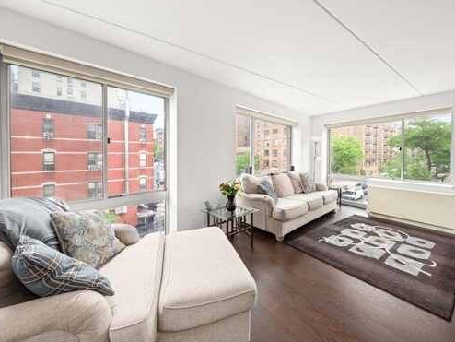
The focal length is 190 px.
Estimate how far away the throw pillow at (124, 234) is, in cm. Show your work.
Opposite edges: (115, 234), (139, 234)
Actual size ~ 20.4 cm
Size in pixels = 139 - 115 = 24 px
Distance from the camera = focal length * actual size / size in pixels = 190 * 20.4 / 24 = 161.5 cm
